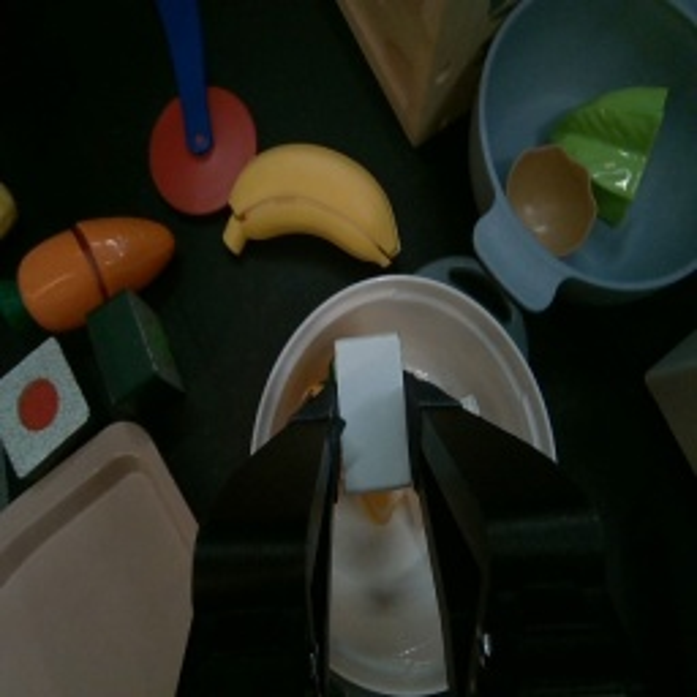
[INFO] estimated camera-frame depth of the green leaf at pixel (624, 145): 22.2 cm
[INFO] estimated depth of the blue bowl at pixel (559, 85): 24.7 cm
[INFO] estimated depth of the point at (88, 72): 26.7 cm
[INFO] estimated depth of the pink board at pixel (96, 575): 21.6 cm
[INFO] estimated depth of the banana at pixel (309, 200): 22.3 cm
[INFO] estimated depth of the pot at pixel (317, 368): 19.4 cm
